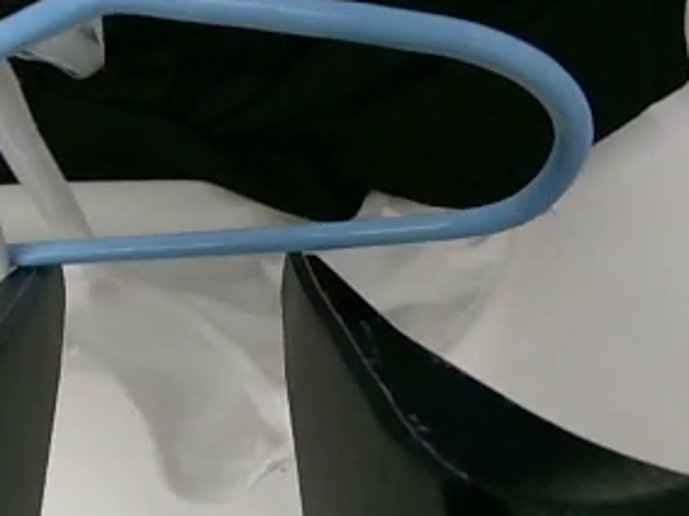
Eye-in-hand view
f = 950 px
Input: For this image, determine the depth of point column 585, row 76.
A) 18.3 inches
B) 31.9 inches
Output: A
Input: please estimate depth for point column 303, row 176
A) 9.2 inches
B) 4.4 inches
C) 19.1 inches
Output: C
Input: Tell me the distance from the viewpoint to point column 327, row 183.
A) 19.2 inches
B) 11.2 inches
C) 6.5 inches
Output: A
